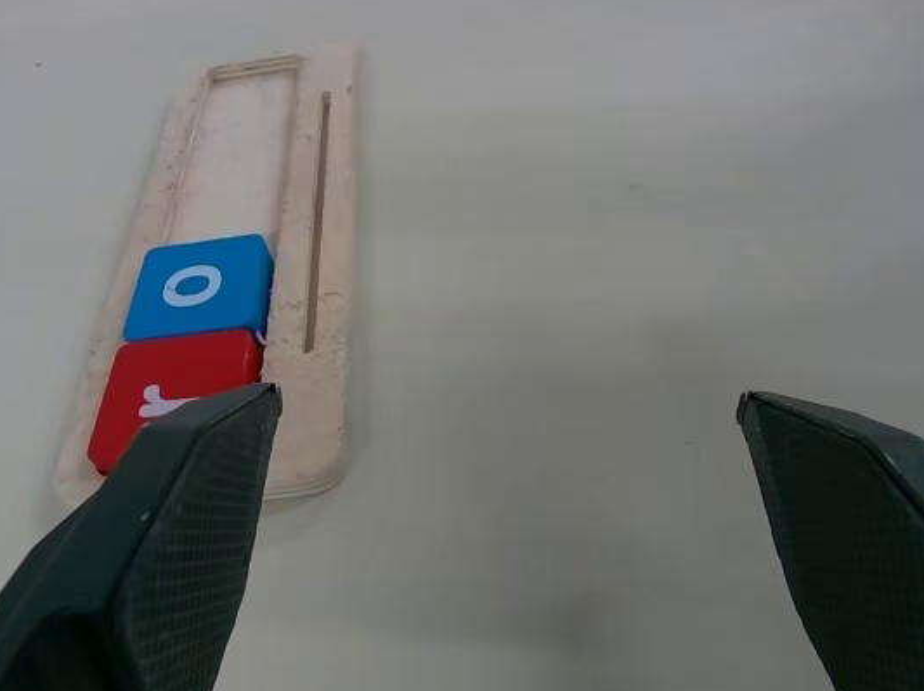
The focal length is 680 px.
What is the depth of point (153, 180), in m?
0.22
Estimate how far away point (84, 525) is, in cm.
6.2
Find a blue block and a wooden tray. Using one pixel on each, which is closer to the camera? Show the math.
Blue block: at (203, 286), depth ≈ 17.0 cm
Wooden tray: at (257, 148), depth ≈ 22.5 cm
Comparison: 17.0 < 22.5
Answer: blue block
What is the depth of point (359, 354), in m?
0.16
